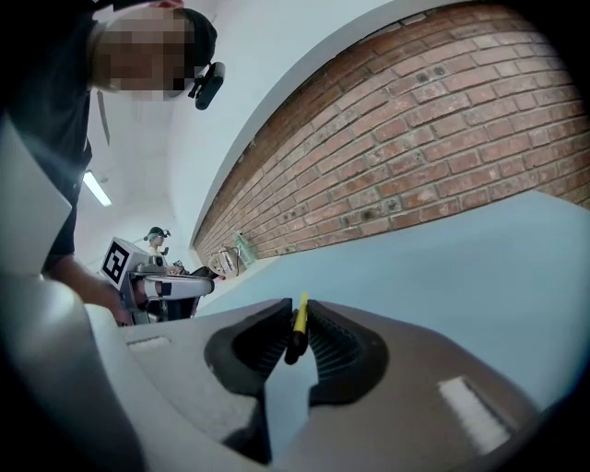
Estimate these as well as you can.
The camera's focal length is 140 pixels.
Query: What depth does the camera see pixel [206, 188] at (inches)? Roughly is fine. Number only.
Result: 38
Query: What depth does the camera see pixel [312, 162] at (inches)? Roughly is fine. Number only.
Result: 21
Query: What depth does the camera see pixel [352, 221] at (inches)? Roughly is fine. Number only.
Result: 20
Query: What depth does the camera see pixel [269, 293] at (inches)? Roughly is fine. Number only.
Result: 17
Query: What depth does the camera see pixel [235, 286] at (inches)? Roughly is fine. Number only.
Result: 26
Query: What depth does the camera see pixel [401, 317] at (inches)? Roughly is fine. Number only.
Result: 6
